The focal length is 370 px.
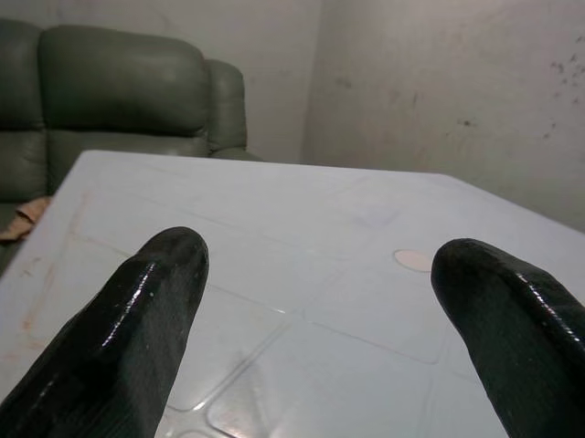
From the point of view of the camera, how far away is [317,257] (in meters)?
0.404

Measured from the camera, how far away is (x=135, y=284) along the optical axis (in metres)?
0.069

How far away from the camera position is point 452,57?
3.275 ft

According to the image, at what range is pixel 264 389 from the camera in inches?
9.16

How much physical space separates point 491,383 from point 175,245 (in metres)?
0.077

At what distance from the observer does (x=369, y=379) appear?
9.94 inches

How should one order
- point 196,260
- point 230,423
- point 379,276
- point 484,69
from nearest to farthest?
point 196,260 < point 230,423 < point 379,276 < point 484,69

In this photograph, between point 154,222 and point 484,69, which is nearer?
point 154,222

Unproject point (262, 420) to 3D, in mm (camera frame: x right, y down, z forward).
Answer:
(-20, 119, 213)

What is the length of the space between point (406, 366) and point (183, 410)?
156 millimetres

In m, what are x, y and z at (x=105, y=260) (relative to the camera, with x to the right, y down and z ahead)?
(-0.176, 0.042, 0.339)

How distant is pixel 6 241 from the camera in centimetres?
83.7

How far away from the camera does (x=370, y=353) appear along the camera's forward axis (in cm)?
27.6

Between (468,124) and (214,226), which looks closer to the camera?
(214,226)

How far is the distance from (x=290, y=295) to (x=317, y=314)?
3.3 centimetres

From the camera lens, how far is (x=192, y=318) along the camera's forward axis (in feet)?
0.299

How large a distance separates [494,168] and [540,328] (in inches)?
37.79

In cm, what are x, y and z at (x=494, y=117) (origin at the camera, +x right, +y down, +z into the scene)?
(48.3, -23.8, 90.2)

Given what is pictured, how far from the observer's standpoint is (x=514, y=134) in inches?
34.28

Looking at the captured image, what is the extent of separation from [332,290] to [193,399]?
0.541 ft

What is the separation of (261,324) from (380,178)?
1.931ft

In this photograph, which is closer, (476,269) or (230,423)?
(476,269)

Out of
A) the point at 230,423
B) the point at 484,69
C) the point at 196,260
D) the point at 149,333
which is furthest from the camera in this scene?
the point at 484,69
